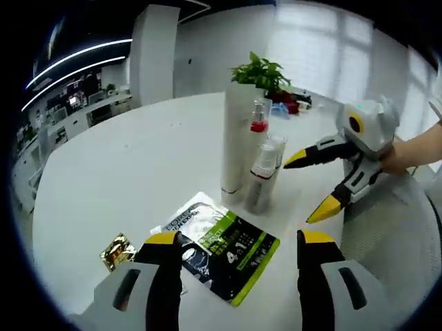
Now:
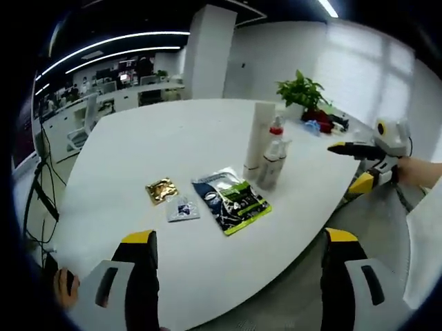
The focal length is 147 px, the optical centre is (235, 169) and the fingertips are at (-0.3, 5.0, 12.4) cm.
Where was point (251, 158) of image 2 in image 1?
[230, 178]
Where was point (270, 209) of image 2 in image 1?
[278, 243]
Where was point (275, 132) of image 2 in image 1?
[258, 129]
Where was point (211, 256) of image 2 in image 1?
out of view
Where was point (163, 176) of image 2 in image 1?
[116, 235]
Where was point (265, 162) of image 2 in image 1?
[255, 180]
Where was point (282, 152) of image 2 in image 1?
[278, 158]
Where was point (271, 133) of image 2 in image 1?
[253, 131]
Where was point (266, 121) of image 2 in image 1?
[246, 115]
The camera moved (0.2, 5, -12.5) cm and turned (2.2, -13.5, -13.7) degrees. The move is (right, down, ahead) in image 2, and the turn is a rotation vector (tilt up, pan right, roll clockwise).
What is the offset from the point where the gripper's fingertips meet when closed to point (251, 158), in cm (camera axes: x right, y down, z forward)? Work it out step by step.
In image 1: (230, 178)
Lens distortion: small
Without the rotation = (230, 178) rotated by (-2.2, 13.5, 13.7) degrees = (262, 187)
Disparity in y = 187 − 158 = 29 px
Pixels from centre = 187 − 169 = 18 px
Depth = (focal length × move down − pixels from centre × move ahead) ÷ disparity = (147 × 5 − 18 × (-12.5)) ÷ 29 = (735 − (-225)) ÷ 29 = 960 ÷ 29 = 33.1 cm
Right of the camera = (x − centre x) × depth ÷ focal length = (251 − 235) × 33.1 ÷ 147 = 3.6 cm
Down from the camera = (y − centre y) × depth ÷ focal length = (158 − 169) × 33.1 ÷ 147 = -2.5 cm
From the fingertips = (right, down, depth) − fingertips = (3.6, -2.5, 33.1) − (-0.3, 5.0, 12.4) = (3.9, -7.5, 20.7) cm
If I closed now, would that point be between the fingertips? no
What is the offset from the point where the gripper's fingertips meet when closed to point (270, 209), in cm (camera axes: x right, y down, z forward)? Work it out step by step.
In image 1: (278, 243)
Lens distortion: too large to triangulate
Depth ≈ 29.4 cm
Right of the camera ≈ 7.4 cm
Down from the camera ≈ 8.3 cm
From the fingertips = (right, down, depth) − fingertips = (7.4, 8.3, 29.4) − (-0.3, 5.0, 12.4) = (7.7, 3.3, 17.0) cm
If I closed now, would that point be between the fingertips? no
